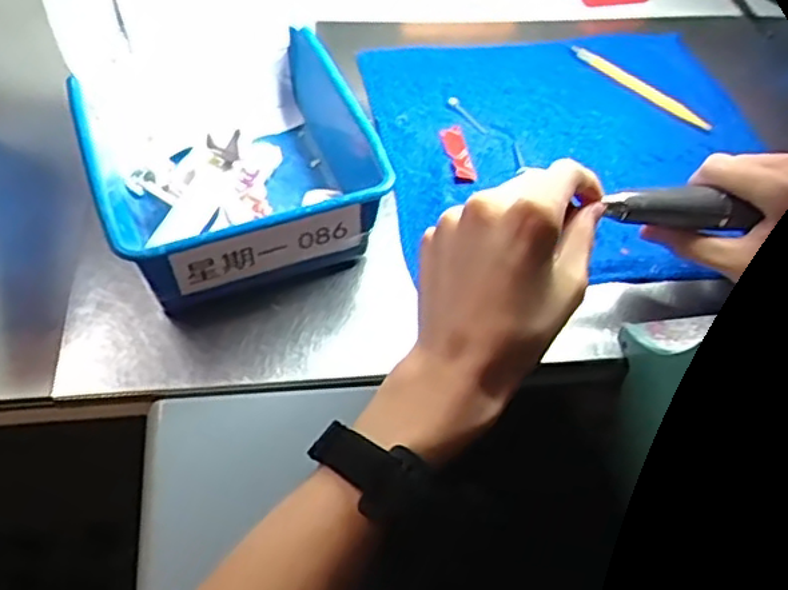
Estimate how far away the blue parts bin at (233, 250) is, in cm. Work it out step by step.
Edges: (95, 209), (373, 127)
Actual size across the view ≈ 18.6 cm
Apparent size = √((373 − 95)² + (209 − 127)²) = 290 px
Focal length ≈ 770 px
Depth = focal length × actual size ÷ apparent size = 770 × 18.6 ÷ 290 = 49.4 cm
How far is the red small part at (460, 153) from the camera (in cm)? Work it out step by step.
Edges: (448, 127), (468, 182)
Actual size across the view ≈ 4.2 cm
Apparent size = √((468 − 448)² + (182 − 127)²) = 59 px
Depth = focal length × actual size ÷ apparent size = 770 × 4.2 ÷ 59 = 54.8 cm
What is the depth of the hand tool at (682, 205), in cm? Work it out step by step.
Edges: (603, 212), (763, 215)
Actual size across the view ≈ 9.4 cm
Apparent size = √((763 − 603)² + (215 − 212)²) = 160 px
Depth = focal length × actual size ÷ apparent size = 770 × 9.4 ÷ 160 = 45.2 cm
